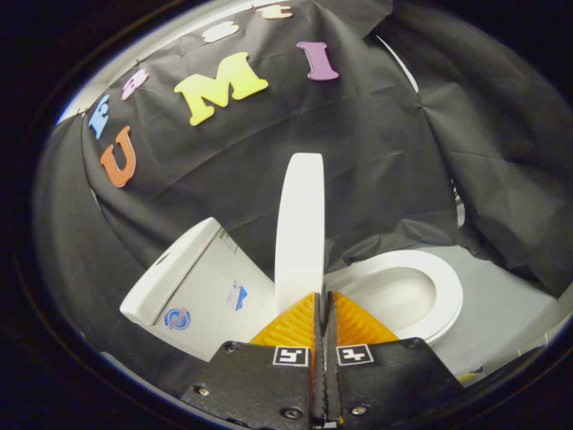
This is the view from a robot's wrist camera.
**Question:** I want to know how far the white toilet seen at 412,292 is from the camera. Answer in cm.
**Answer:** 41.1 cm

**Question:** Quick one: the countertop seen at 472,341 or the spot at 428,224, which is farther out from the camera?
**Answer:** not in view

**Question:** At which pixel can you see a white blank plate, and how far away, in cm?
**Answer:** can't see any white blank plate

